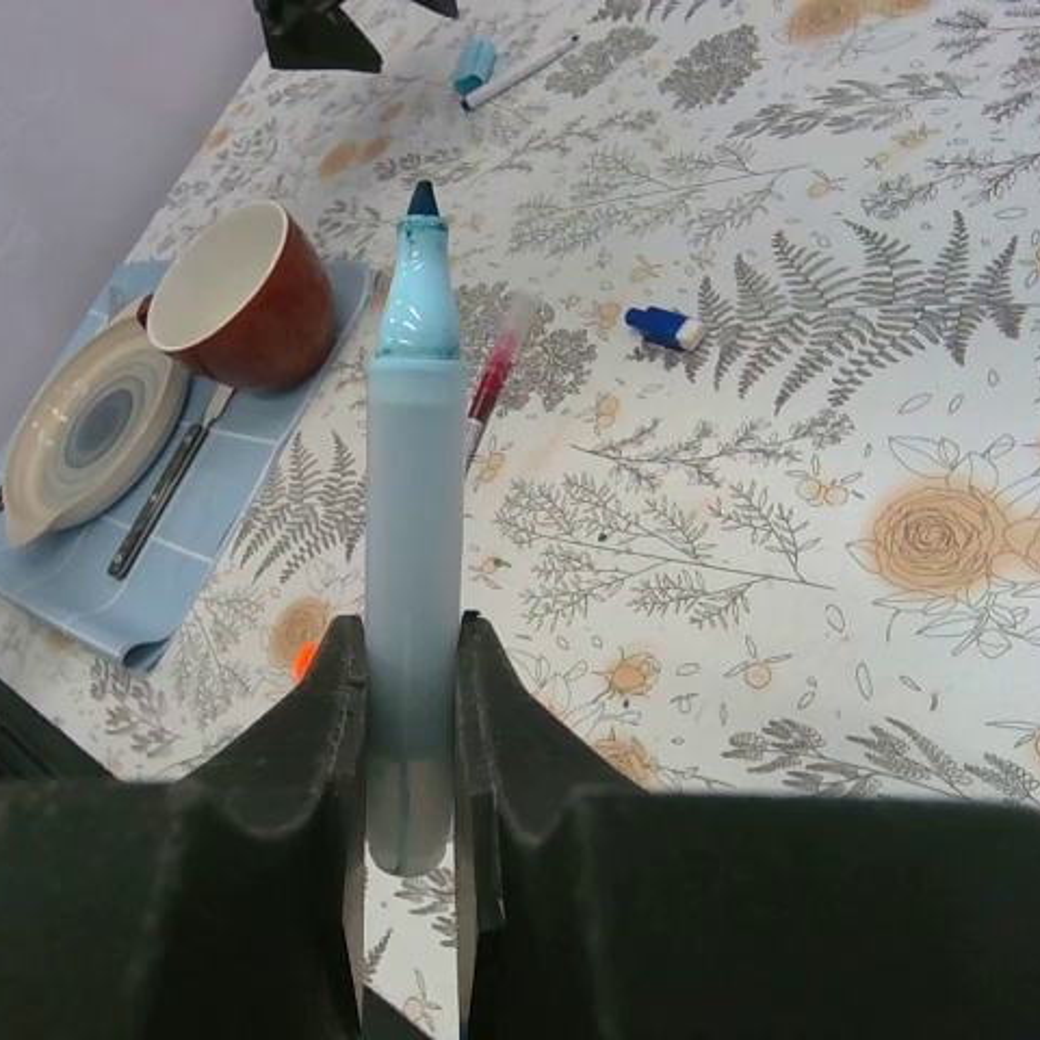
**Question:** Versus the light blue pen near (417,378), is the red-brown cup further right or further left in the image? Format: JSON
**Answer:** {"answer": "left"}

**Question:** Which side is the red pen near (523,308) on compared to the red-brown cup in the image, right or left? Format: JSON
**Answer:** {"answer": "right"}

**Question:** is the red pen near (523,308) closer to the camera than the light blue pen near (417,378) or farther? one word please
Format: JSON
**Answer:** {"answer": "farther"}

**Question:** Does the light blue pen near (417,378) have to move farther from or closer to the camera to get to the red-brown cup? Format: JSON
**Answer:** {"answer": "farther"}

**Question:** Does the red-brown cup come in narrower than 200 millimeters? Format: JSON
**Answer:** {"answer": true}

